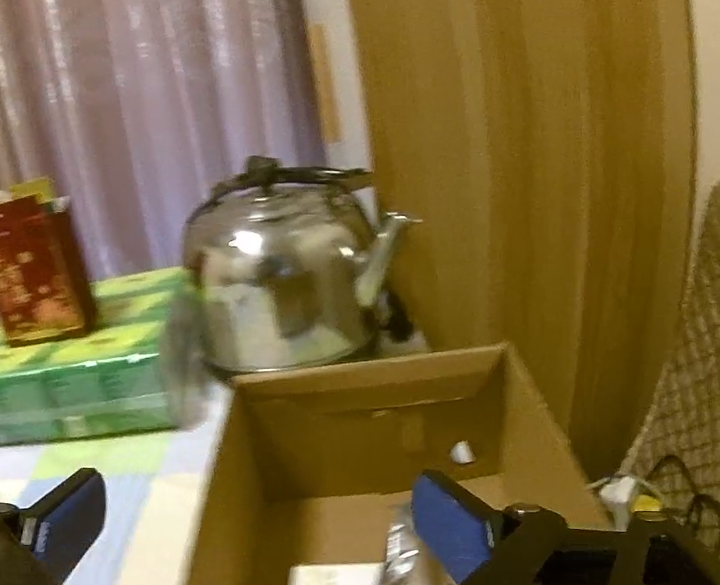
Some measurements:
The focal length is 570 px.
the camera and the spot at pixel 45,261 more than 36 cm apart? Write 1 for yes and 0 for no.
1

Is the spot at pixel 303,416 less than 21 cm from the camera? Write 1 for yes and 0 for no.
0

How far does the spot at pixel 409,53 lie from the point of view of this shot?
66.3 cm

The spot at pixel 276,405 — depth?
43.1 cm

